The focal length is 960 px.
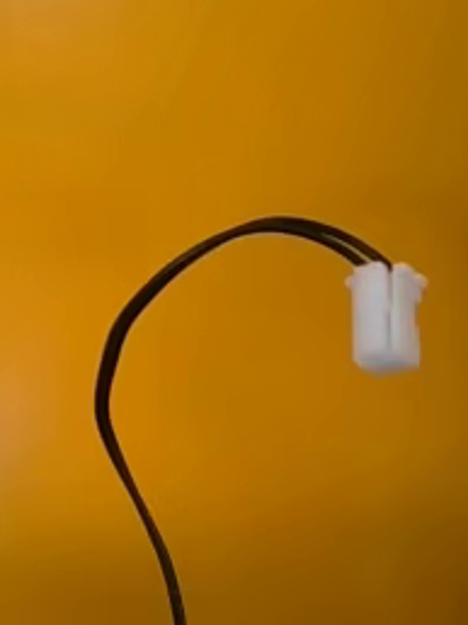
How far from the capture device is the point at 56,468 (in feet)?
0.414

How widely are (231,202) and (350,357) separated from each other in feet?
0.084

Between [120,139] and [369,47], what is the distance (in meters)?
0.031

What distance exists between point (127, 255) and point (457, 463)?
52 millimetres

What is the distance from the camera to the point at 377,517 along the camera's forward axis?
0.131 metres

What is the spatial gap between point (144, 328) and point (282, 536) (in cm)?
3.6

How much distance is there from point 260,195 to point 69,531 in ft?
0.173

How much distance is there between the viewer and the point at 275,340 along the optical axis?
0.395 ft

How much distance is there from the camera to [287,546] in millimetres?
132

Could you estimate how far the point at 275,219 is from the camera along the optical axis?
0.115m

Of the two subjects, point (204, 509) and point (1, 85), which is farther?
point (204, 509)

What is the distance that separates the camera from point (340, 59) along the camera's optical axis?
108 mm

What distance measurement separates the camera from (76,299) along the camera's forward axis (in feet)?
0.385

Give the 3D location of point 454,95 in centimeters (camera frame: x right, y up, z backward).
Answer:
(2.6, 2.5, -11.0)

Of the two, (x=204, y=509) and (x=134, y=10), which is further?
(x=204, y=509)

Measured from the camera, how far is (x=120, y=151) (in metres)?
0.111

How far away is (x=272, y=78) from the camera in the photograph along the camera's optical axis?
4.27 inches

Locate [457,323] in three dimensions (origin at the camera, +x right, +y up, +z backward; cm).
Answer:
(2.8, -0.1, -12.1)

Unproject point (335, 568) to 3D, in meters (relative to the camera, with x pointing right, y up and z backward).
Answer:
(0.014, -0.035, -0.134)

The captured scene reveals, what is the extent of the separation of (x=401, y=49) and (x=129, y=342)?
1.90 inches
